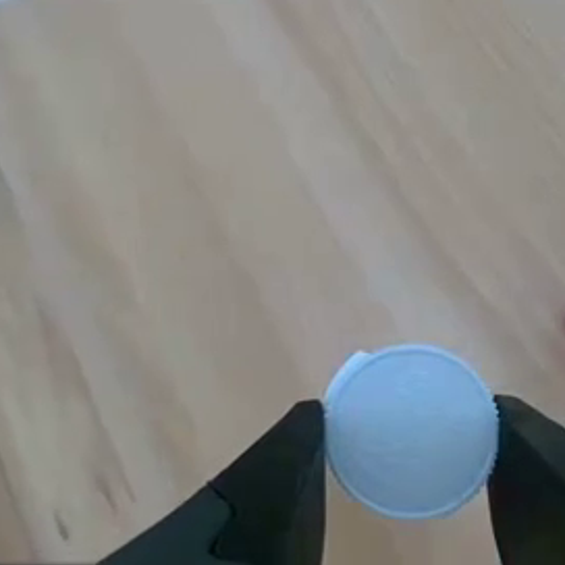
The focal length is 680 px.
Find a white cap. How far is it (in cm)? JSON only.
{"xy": [408, 401], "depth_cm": 10.3}
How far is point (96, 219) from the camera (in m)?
0.211
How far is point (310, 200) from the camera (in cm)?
21.1
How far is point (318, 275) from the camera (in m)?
0.204
